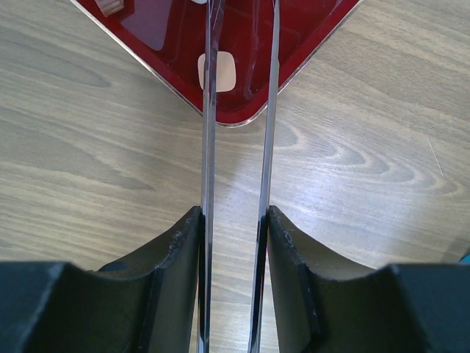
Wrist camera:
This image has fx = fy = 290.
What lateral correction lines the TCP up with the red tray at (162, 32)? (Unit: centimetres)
Relative to the jaws, the side-to-side position of the red tray at (162, 32) is 5.2cm left.
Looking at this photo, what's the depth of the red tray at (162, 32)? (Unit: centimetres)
The range from the camera to the red tray at (162, 32) is 20.6cm.
